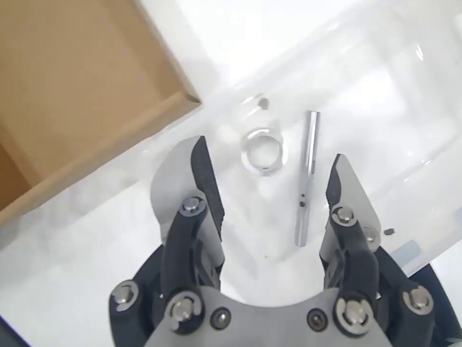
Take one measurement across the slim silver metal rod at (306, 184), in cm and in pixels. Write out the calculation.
Real span ≈ 15.6 cm
Edge pixels: (300, 247), (313, 111)
Span in the image = sqrt((313 - 300)^2 + (247 - 111)^2) = 137 px
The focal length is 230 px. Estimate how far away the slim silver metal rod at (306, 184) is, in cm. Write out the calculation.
Distance = focal length * real span / span in the image = 230 * 15.6 / 137 = 26.2 cm
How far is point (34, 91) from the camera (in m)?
0.217
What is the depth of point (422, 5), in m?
0.242
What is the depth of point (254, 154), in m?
0.250
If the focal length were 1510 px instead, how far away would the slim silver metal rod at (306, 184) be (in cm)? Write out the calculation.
Distance = focal length * real span / span in the image = 1510 * 15.6 / 137 = 171.9 cm
